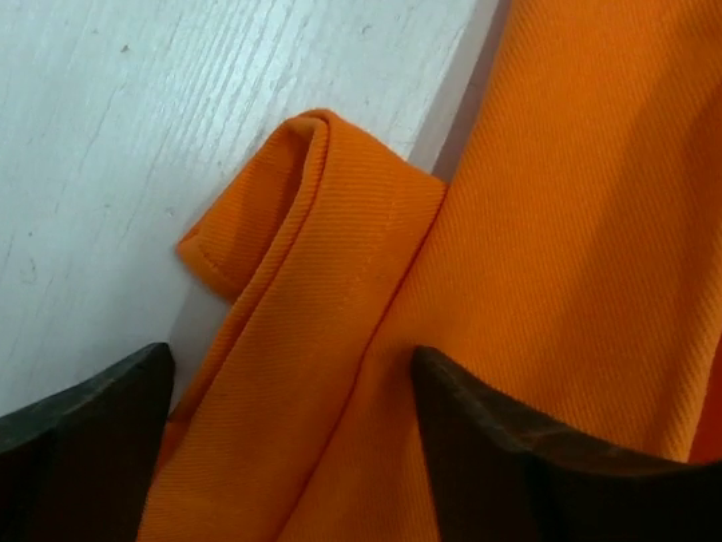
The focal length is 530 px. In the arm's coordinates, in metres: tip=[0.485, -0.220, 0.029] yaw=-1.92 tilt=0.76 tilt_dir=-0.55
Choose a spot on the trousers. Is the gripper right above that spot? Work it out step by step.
Trousers: pixel (560, 241)
Spot straight below the gripper: (290, 358)
Error right in the image ≈ 0.073 m
Error up in the image ≈ 0.033 m
Image right, in the arm's axes = (cos(yaw), sin(yaw)) = (cos(-1.92), sin(-1.92)) = (-0.342, -0.940)
Image up, in the arm's axes = (-sin(yaw), cos(yaw)) = (0.940, -0.342)
Move = error right · image right + error up · image up = 0.073 · (-0.342, -0.940) + 0.033 · (0.940, -0.342) = (0.006, -0.080) m
Goal = tip + move = (0.485, -0.220) + (0.006, -0.080) = (0.491, -0.300) m
Length of the move = √(0.006² + (-0.080)²) = 0.080 m
Lined up (within 0.02 m)? 0.080 ≥ 0.02, so no
